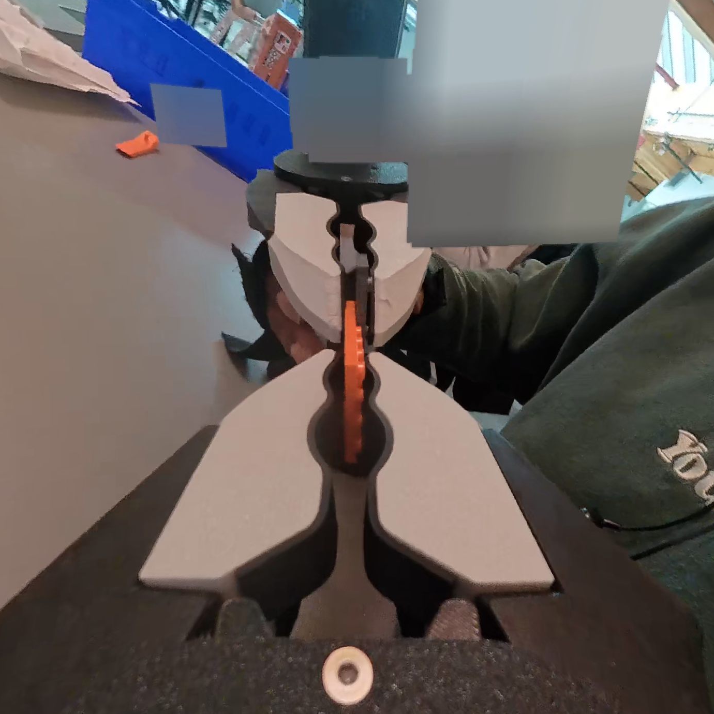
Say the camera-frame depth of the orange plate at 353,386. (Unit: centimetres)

11.6 cm

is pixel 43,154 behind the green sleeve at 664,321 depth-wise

yes

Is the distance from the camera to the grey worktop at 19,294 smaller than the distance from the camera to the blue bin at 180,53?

yes

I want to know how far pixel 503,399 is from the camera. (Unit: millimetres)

445 mm

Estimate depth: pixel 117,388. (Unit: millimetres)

228 mm

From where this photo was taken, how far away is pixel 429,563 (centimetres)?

6.3 cm

